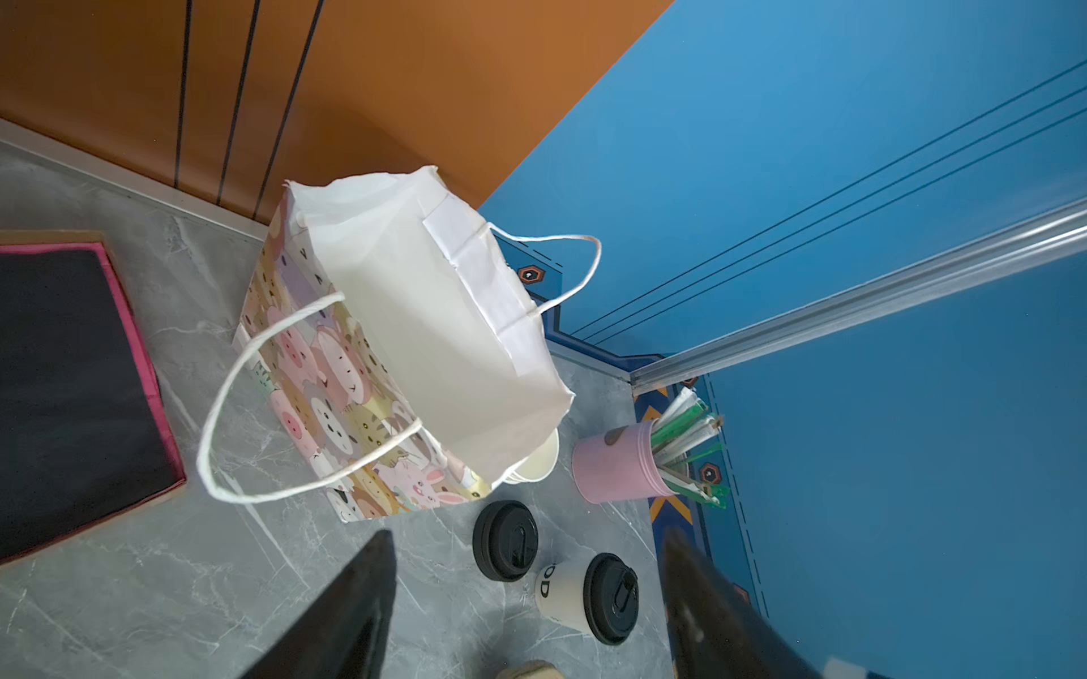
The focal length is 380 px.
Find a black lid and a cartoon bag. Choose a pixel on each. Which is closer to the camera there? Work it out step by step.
Black lid: at (504, 536), depth ≈ 47.9 cm
Cartoon bag: at (379, 420), depth ≈ 25.5 cm
Compare the depths: 25.5 < 47.9
Answer: cartoon bag
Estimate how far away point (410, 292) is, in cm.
35.9
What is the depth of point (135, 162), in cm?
38.9
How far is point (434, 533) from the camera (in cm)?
46.2
